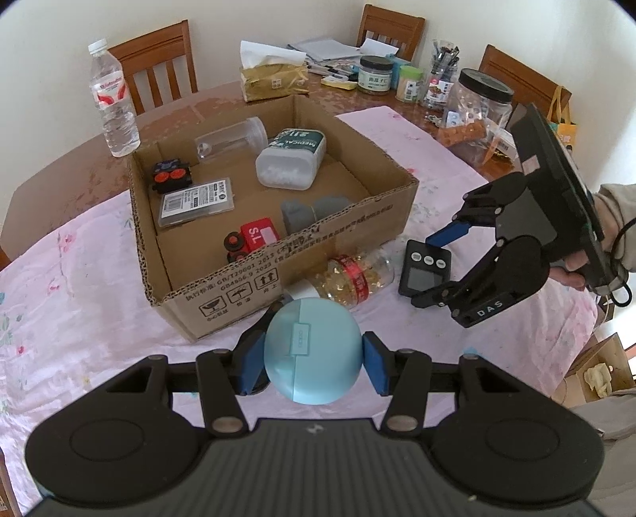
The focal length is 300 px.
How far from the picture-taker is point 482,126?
376 millimetres

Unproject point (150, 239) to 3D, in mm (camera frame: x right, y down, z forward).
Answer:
(-157, -27, 253)

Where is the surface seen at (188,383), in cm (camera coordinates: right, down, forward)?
(-4.4, 4.1, 9.2)

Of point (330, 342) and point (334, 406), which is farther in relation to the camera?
point (334, 406)

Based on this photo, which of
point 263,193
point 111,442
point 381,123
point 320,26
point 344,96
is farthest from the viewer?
point 320,26

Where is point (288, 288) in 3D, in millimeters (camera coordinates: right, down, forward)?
(-21, 17, 237)

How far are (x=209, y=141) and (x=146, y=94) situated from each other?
3.136ft

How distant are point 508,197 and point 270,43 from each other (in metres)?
1.368

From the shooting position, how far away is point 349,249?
0.885 ft

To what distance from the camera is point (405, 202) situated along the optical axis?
264mm

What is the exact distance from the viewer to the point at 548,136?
0.125 metres

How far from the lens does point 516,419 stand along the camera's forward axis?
0.170ft

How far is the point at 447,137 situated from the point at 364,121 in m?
0.145

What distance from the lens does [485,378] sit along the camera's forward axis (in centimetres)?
8.0

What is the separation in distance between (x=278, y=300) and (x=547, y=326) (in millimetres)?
300

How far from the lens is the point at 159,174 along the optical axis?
0.310 m

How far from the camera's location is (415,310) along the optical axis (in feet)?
0.883

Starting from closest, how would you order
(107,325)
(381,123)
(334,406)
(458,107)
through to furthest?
(334,406), (107,325), (458,107), (381,123)

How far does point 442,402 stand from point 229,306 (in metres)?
0.197

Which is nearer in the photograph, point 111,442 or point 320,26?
point 111,442

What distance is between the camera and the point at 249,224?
266 millimetres

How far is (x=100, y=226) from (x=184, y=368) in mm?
339
